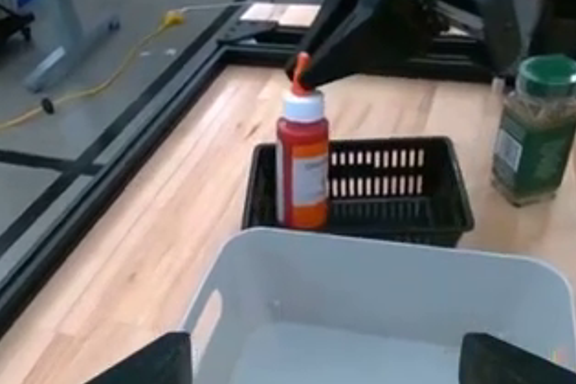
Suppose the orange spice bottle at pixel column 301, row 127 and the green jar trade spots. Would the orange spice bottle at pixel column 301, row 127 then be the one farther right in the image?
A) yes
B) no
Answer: A) yes
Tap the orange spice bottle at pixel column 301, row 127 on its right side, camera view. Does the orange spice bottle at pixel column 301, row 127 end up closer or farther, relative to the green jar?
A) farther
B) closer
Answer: A) farther
